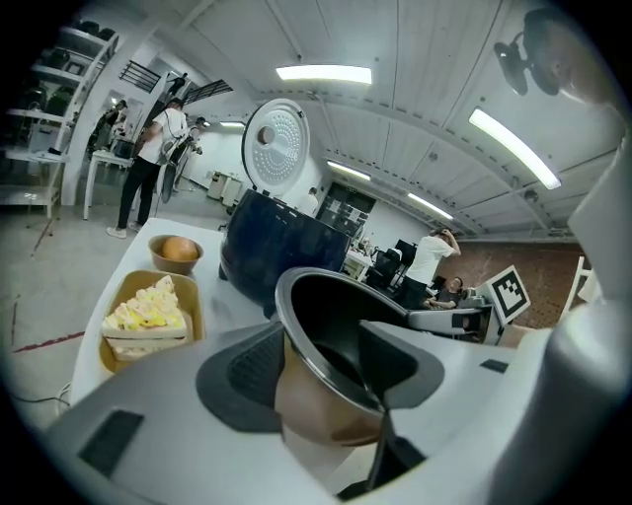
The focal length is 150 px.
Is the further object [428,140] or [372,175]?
[372,175]

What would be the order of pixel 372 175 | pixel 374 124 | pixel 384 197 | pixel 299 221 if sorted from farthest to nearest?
1. pixel 384 197
2. pixel 372 175
3. pixel 374 124
4. pixel 299 221

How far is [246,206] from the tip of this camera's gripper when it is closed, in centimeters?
22.6

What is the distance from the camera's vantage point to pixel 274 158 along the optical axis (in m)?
0.362

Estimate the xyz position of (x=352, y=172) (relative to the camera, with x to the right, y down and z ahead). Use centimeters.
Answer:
(78.4, -190.9, 333.8)

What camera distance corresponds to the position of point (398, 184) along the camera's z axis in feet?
10.717

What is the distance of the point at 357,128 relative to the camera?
2278 mm

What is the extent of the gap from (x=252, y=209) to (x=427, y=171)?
3.457 m

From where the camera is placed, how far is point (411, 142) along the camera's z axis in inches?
76.13

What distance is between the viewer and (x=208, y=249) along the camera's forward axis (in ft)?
1.333

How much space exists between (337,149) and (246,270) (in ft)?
13.632

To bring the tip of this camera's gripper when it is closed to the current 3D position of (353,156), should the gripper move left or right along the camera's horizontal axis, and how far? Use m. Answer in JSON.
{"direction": "right", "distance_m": 0.845}

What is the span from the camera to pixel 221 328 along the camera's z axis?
205 millimetres

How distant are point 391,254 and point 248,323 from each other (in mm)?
2614

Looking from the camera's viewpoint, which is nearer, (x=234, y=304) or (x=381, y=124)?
(x=234, y=304)

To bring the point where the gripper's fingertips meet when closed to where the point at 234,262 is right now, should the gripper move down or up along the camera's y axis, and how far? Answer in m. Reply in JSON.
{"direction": "up", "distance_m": 0.032}

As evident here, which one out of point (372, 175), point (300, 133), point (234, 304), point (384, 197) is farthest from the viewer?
point (384, 197)

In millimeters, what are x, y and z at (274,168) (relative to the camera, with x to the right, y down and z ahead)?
(-130, -234, 382)

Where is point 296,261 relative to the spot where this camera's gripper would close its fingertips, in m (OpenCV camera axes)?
(-0.045, -0.035, 0.124)

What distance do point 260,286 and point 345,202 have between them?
191.30 inches

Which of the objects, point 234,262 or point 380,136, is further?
point 380,136

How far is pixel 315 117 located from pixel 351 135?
81.4 centimetres

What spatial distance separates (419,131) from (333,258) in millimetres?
2348

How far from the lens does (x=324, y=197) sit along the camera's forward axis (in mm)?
4898

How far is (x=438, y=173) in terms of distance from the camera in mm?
2209

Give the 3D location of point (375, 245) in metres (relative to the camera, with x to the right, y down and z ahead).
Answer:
(1.820, -0.170, 4.669)

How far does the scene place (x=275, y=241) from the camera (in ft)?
0.736
